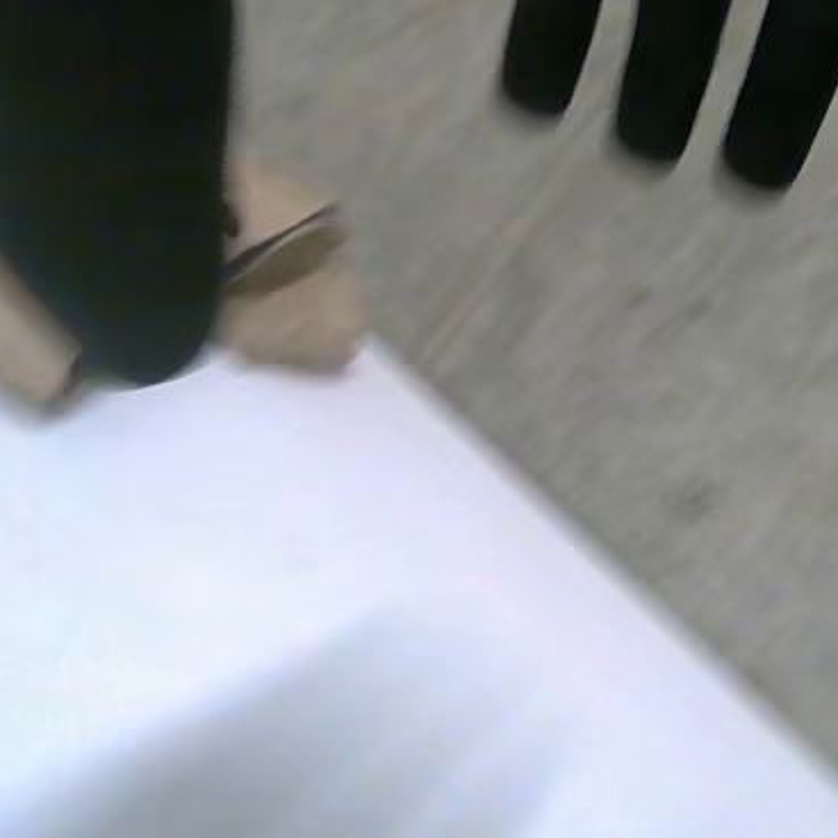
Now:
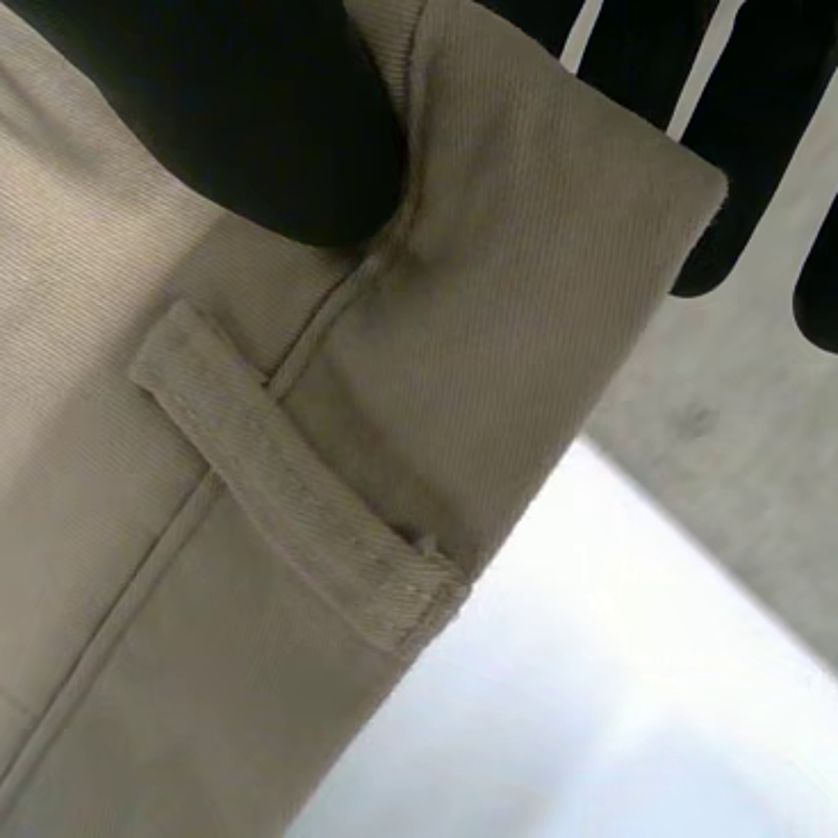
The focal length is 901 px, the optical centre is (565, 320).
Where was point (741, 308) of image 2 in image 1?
[749, 371]
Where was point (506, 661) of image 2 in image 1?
[510, 779]
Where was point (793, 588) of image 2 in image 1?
[813, 697]
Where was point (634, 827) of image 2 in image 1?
out of view
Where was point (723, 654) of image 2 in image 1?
[749, 776]
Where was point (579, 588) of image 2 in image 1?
[582, 691]
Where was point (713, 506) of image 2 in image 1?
[717, 600]
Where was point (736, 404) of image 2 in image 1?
[744, 479]
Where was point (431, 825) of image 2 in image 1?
out of view
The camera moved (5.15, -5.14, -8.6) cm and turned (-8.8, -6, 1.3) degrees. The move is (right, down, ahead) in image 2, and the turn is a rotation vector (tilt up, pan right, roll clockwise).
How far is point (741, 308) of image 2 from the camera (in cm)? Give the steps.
Match in image 1: (749, 371)
Lens distortion: small
With the camera's turn undone = (749, 371) rotated by (8.8, 6, -1.3) degrees = (850, 226)
Parallax in x = 850 - 741 = 109 px
Pixels from centre = 850 - 565 = 285 px
Depth = (focal length × move right - pixels from centre × move ahead) / parallax = (901 × 5.15 - 285 × (-8.6)) / 109 = (4640.15 - (-2451)) / 109 = 7091.15 / 109 = 65.1 cm
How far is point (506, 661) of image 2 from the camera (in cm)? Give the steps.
Match in image 1: (510, 779)
Lens distortion: small
With the camera's turn undone = (510, 779) rotated by (8.8, 6, -1.3) degrees = (613, 616)
Parallax in x = 613 - 506 = 107 px
Pixels from centre = 613 - 565 = 48 px
Depth = (focal length × move right - pixels from centre × move ahead) / parallax = (901 × 5.15 - 48 × (-8.6)) / 107 = (4640.15 - (-412.8)) / 107 = 5052.95 / 107 = 47.2 cm
